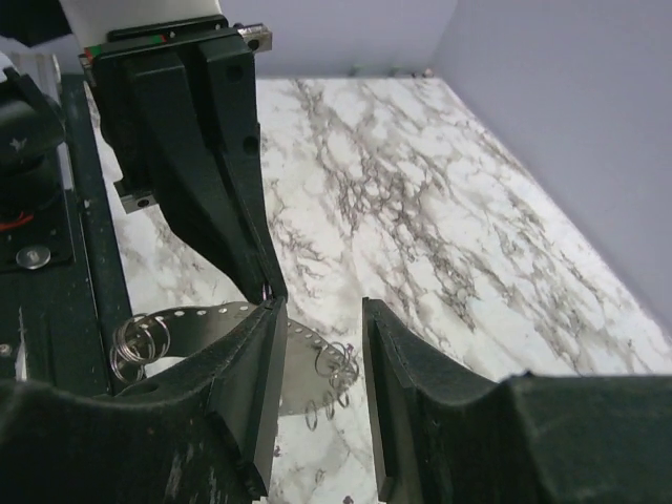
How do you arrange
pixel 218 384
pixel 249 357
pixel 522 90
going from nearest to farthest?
pixel 218 384, pixel 249 357, pixel 522 90

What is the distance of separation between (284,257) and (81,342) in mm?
232

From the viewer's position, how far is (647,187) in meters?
0.619

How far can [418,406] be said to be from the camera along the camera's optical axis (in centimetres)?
5.7

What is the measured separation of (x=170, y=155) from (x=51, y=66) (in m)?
0.606

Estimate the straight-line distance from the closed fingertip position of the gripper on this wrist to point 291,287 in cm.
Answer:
34.7

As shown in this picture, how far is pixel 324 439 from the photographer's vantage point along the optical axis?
1.314ft

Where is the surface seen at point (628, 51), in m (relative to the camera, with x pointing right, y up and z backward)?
(0.428, 0.301, -0.602)

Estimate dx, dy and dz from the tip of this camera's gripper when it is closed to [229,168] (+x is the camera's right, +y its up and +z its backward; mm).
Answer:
(-44, 59, -38)

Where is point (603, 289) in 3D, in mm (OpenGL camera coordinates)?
(417, -54, -643)

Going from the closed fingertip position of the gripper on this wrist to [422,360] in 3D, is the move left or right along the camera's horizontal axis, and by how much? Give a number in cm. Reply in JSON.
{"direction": "right", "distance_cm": 2.3}

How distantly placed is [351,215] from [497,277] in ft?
0.753

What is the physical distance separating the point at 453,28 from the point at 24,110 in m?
0.816

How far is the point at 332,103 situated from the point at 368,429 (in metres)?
0.558

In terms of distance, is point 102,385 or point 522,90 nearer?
point 102,385

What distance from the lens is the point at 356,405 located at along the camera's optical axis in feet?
1.405

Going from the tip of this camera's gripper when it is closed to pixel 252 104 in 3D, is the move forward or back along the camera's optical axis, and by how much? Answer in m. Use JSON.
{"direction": "forward", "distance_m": 0.034}

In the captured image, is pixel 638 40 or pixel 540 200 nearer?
pixel 638 40

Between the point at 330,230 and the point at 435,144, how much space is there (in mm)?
319

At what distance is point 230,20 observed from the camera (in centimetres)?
68.4

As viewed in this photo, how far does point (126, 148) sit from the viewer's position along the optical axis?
0.191m

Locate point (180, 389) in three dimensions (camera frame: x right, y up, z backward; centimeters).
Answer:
(-2.7, -2.3, -7.0)

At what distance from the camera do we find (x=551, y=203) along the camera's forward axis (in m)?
0.745

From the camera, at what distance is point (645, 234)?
63.5 centimetres

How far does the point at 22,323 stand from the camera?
0.387 meters

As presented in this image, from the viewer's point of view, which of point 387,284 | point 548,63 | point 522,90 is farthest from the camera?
point 522,90

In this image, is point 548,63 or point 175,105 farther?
point 548,63
